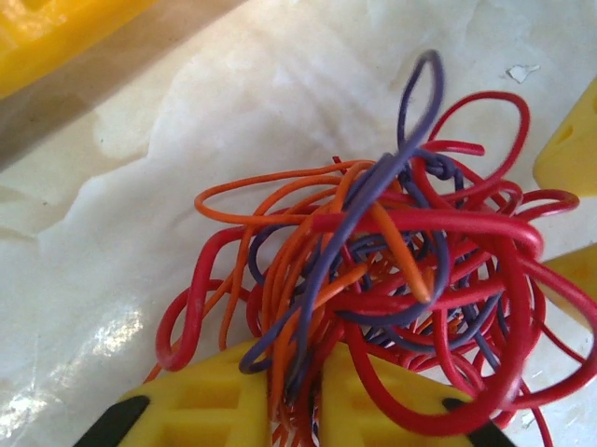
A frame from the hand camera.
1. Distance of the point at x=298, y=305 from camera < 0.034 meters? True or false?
false
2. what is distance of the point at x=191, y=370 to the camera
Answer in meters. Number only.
0.075
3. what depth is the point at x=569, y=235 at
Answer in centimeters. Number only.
13.6
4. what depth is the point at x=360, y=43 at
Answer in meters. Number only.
0.120
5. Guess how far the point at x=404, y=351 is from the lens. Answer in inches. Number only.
3.7
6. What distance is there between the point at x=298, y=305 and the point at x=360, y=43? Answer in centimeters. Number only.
9.3
